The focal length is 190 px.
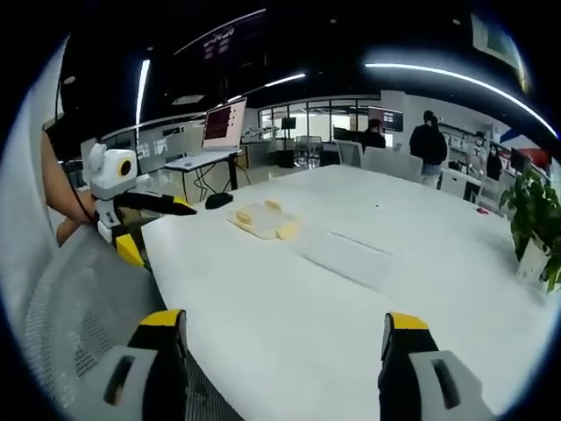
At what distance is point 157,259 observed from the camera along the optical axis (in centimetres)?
33.2

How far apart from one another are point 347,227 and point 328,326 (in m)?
0.270

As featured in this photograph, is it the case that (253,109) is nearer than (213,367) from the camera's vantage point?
No

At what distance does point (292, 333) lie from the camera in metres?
0.198

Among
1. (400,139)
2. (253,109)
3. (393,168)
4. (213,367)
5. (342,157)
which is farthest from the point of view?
(253,109)

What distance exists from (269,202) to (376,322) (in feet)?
1.249

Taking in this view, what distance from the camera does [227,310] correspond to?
23.0cm

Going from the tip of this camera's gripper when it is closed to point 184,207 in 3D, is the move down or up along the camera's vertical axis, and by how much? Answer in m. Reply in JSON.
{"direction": "up", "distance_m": 0.083}

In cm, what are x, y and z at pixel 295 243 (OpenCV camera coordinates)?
(2.9, 4.0, 37.5)

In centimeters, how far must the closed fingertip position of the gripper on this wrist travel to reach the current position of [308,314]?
11.9

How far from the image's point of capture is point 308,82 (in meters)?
4.374

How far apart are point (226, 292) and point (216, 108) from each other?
89.5cm

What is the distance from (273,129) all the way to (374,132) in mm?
3783

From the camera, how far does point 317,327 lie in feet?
0.669

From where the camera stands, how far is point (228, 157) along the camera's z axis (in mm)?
680

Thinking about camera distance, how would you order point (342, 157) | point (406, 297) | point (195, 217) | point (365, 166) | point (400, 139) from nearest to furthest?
1. point (406, 297)
2. point (195, 217)
3. point (365, 166)
4. point (342, 157)
5. point (400, 139)

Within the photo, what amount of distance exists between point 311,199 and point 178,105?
577.0 centimetres

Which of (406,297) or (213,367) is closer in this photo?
(213,367)

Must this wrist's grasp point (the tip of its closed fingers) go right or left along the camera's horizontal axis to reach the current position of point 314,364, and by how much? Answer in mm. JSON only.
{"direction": "right", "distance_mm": 25}

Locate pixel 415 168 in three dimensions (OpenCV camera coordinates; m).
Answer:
(0.881, -0.361, 0.937)

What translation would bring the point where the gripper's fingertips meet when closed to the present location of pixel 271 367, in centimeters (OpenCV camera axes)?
(-2.2, 10.2, 2.9)

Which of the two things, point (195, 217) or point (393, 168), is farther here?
point (393, 168)

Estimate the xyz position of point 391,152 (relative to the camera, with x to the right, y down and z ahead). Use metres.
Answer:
(0.767, -0.501, 1.055)

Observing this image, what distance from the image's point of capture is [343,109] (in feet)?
15.155

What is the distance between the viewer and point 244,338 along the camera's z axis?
192mm

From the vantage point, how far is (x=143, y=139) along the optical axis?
379.4 cm

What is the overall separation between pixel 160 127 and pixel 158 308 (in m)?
5.738
